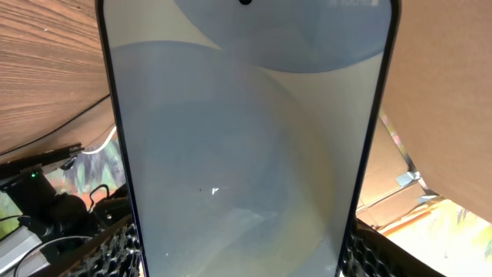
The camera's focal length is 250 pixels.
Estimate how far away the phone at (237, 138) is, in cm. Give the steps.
Physical size: about 7.3 cm
Opposite edges: (119, 138), (371, 138)
Size in the image = 371 - 119 = 252 px
Distance = focal length * physical size / size in the image = 250 * 7.3 / 252 = 7.2 cm
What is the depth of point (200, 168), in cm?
7.5
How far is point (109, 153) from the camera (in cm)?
109.8
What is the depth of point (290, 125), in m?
0.070
